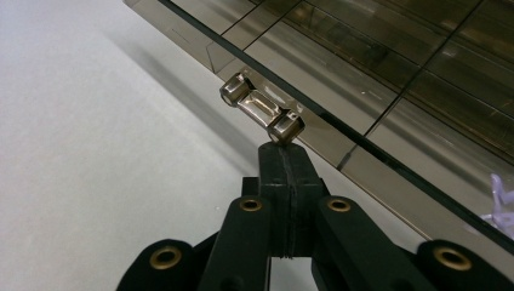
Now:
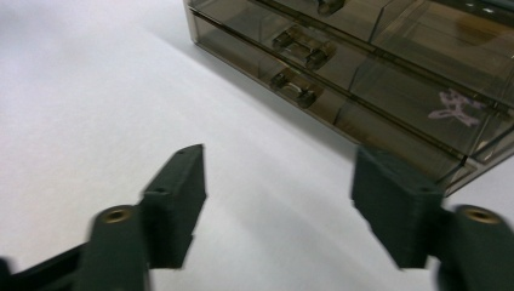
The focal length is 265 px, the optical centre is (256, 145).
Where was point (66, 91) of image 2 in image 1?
[73, 39]
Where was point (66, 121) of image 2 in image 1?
[75, 76]
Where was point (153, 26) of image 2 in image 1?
out of view
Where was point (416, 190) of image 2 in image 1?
on the gripper
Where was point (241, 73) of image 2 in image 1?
[284, 25]
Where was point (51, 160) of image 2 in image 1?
[59, 121]
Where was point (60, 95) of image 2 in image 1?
[66, 44]
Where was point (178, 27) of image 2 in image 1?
out of view
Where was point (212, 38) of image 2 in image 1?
out of view
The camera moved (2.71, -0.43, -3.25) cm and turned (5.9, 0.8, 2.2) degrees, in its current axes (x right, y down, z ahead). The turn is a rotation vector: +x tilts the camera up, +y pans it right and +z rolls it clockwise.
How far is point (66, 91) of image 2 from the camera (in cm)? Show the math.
Same point in image 1: (73, 39)
Lens distortion: small
Corrected for the turn = (73, 39) rotated by (-5.9, -0.8, -2.2) degrees = (70, 76)
Shift in y = 76 - 91 = -15 px
Pixels from centre = 76 - 145 = -69 px
Depth = (focal length * move down - pixels from centre * move ahead) / shift = (265 * (-0.43) - (-69) * (-3.25)) / (-15) = (-113.95 - 224.25) / (-15) = -338.2 / (-15) = 22.5 cm
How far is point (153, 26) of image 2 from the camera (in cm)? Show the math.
Same point in image 1: out of view, so can't triangulate
Depth by eye ~ 26.8 cm
